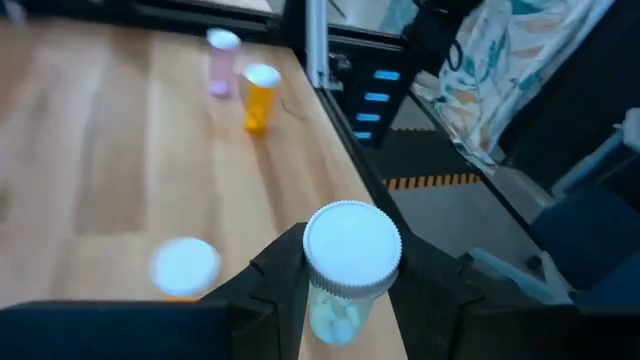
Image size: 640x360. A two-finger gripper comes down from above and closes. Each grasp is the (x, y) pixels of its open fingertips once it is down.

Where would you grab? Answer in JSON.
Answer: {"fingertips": [[231, 96], [286, 107]]}

